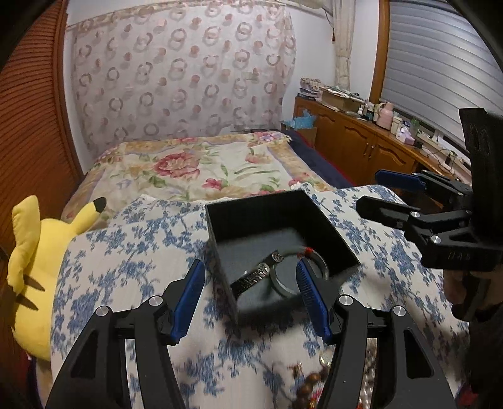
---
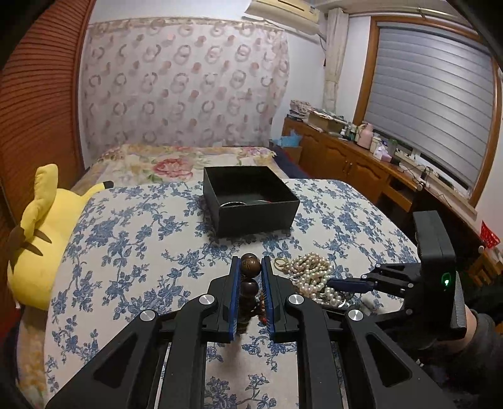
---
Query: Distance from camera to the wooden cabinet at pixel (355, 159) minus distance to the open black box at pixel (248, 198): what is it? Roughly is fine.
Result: 101cm.
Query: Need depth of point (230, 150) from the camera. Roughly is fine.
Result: 143cm.
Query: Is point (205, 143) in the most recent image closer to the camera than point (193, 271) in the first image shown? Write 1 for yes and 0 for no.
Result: 0
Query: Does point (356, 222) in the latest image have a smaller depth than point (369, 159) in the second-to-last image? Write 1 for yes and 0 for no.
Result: 1
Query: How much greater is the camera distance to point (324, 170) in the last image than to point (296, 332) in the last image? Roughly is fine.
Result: 166cm.
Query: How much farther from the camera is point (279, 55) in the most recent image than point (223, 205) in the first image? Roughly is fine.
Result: 144cm.
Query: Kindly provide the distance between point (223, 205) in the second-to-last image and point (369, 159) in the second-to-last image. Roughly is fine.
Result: 146cm.
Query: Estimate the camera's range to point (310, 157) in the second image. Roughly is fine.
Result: 189cm.
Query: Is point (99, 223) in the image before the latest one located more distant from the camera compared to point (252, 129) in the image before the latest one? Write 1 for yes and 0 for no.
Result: 0
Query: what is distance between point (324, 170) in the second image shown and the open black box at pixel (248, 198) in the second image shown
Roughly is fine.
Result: 157cm.
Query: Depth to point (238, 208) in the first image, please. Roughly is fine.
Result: 23cm.
